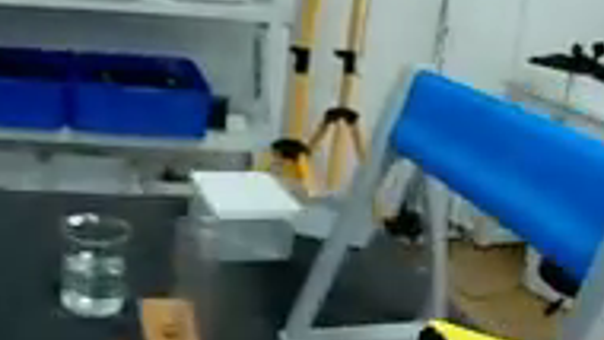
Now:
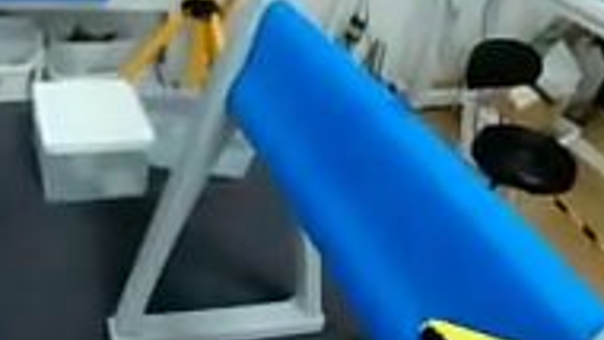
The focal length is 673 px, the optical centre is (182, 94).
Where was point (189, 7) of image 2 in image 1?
[279, 148]
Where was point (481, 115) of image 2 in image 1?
hidden
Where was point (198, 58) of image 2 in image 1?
hidden
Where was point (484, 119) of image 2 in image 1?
hidden
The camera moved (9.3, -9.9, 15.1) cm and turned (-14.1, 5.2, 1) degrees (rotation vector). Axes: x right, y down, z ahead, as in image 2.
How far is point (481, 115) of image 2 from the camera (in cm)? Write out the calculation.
Match in image 1: hidden, so can't triangulate
Estimated depth ≈ 216.5 cm
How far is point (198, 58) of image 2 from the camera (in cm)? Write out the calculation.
Match in image 1: hidden, so can't triangulate
Estimated depth ≈ 200.4 cm
